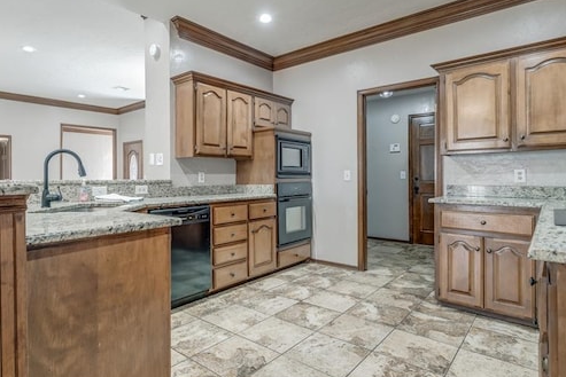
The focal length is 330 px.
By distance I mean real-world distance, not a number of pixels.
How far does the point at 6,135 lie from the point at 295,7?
615 centimetres

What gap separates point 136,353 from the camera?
131 cm

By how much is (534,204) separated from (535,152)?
27.1 inches

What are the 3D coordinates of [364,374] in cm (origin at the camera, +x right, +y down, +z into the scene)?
(44, 102, 192)

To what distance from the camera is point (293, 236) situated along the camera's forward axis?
3980 mm

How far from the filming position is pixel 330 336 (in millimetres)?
2344

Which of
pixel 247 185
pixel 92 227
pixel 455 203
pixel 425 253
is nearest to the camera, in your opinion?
pixel 92 227

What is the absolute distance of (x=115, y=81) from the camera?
18.3 ft

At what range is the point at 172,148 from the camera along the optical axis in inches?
131

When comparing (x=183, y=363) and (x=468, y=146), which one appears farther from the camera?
(x=468, y=146)

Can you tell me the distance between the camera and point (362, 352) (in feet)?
7.04

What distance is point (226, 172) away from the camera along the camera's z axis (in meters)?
4.00

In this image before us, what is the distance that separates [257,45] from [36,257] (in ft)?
12.0

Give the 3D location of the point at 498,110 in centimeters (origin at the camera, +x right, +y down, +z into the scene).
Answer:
(172, -63, 281)

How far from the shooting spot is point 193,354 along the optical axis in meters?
2.05

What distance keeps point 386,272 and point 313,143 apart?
68.6 inches

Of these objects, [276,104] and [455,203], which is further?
[276,104]

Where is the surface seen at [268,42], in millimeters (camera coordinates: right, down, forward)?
(-193, -1780, 3970)

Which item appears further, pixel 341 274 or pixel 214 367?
pixel 341 274

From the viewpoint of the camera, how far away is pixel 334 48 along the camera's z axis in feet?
13.1

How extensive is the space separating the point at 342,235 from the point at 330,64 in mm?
2092

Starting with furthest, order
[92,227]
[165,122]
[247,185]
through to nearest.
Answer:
[247,185], [165,122], [92,227]

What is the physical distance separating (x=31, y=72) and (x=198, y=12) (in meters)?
3.65
